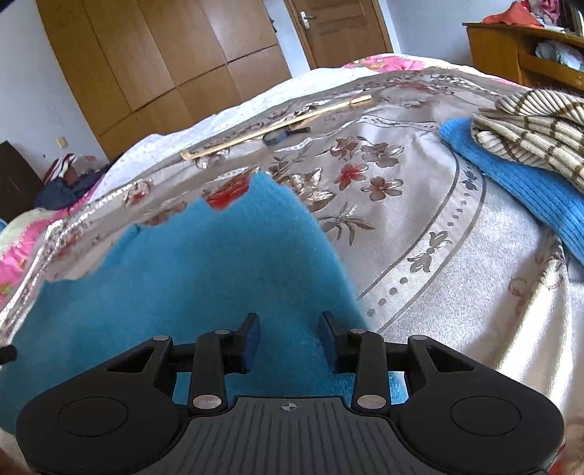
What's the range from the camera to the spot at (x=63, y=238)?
The camera is 63.4 cm from the spot at (x=63, y=238).
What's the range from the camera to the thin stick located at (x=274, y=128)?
The camera is 56.7 cm from the thin stick located at (x=274, y=128).
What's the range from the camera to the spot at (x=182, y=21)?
The camera is 151.0 cm from the spot at (x=182, y=21).
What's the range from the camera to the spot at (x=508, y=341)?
The camera is 11.2 cm from the spot at (x=508, y=341).
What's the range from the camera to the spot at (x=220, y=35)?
The camera is 164.9 cm from the spot at (x=220, y=35).
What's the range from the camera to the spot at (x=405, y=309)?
The camera is 16.6 cm from the spot at (x=405, y=309).
